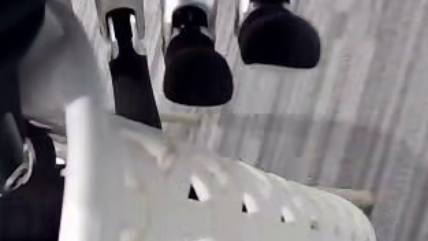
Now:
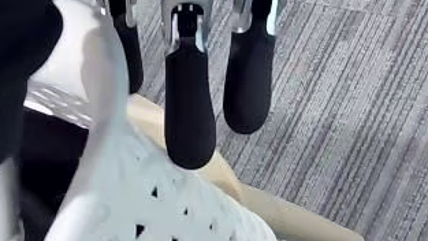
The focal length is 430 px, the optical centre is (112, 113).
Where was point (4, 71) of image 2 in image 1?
on the gripper
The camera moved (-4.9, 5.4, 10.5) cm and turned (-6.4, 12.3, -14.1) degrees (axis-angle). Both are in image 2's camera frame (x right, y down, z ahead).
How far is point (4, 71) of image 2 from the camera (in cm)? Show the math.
In image 1: it moves with the camera, so can't triangulate
Depth ≈ 6.6 cm
